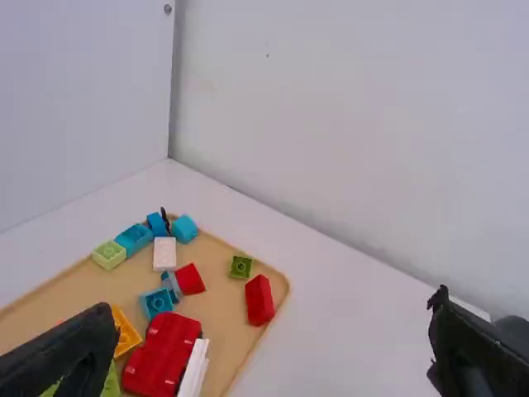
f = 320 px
If the photo were cut along a vertical line running between the white block at 165,254 and the red block at 259,301, which piece would hold the white block at 165,254, the left or right one?
[A] right [B] left

[B] left

If a finger tracing straight across the picture must touch the white block at 165,254 before the red block at 259,301, does it start from the right or left?
[A] left [B] right

[A] left

